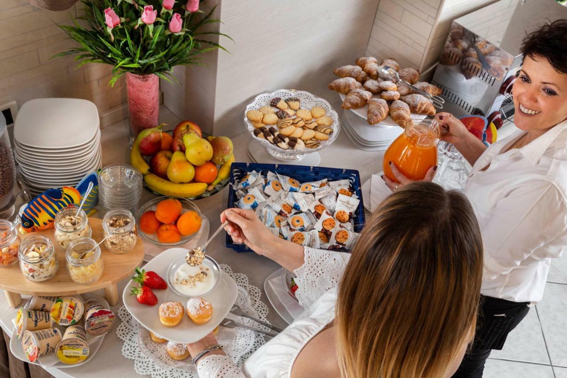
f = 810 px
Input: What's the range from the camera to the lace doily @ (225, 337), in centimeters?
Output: About 185.9 cm.
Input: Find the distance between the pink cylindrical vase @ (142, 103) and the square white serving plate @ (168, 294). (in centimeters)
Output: Estimated: 54.1 cm.
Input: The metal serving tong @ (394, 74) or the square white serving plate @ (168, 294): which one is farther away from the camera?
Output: The metal serving tong sits farther back.
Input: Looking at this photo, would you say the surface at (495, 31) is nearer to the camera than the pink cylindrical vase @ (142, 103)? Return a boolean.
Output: false
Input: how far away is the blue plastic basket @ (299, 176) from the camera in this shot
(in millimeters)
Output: The blue plastic basket @ (299, 176) sits about 2190 mm away.
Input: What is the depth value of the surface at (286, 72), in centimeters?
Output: About 240.5 cm.
